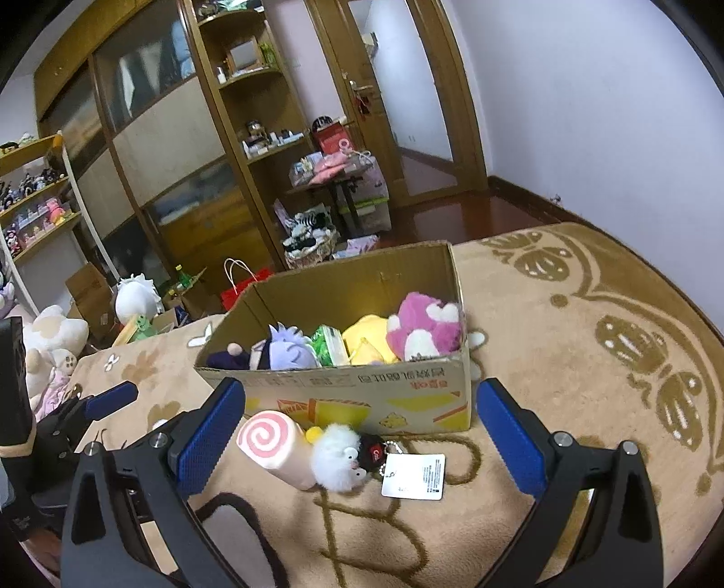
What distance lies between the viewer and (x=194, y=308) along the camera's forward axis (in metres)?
1.140

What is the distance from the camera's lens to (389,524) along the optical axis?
6.70 inches

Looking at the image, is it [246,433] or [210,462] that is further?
[246,433]

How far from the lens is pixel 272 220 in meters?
1.348

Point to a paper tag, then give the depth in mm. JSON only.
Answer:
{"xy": [414, 470], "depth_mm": 199}

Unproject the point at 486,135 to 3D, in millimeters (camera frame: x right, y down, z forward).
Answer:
(930, -1227, 1658)

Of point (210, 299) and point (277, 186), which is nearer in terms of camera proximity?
point (210, 299)

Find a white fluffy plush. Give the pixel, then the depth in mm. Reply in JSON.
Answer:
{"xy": [337, 454], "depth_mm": 196}

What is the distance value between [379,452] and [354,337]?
12.5 centimetres

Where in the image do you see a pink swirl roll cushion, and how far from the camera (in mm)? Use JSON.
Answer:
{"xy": [267, 441], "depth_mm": 205}

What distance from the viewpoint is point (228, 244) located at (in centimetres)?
142.9

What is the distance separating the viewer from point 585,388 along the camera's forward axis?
19.2 centimetres

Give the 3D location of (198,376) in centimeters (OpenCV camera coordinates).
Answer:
(-27.4, 12.9, 40.2)

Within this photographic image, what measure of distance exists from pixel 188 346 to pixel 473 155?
2.103 metres

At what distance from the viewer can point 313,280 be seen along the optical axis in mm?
319

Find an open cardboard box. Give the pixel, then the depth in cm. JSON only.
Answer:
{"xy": [362, 398], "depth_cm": 19.8}

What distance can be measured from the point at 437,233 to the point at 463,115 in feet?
3.186

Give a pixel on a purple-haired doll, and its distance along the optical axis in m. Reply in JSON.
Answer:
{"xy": [285, 350], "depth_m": 0.231}

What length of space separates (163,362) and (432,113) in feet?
6.792

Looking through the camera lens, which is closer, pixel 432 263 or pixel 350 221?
pixel 432 263

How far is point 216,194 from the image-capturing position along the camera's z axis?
128.7 cm

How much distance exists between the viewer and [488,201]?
1.754 metres
